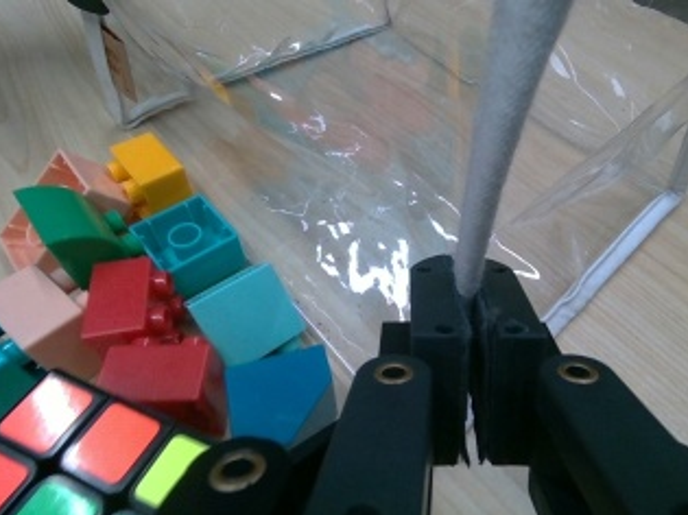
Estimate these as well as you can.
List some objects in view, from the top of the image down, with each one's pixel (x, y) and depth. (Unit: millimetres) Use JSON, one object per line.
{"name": "yellow toy block", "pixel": [153, 180], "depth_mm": 195}
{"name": "teal toy block", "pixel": [66, 223], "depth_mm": 158}
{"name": "blue toy block", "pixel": [191, 241], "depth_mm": 190}
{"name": "pink toy block", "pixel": [20, 243], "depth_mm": 183}
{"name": "red toy block", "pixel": [129, 300], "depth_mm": 156}
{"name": "blue toy block", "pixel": [247, 315], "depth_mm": 167}
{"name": "red toy block", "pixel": [184, 380], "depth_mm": 140}
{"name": "blue toy block", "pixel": [285, 400], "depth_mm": 139}

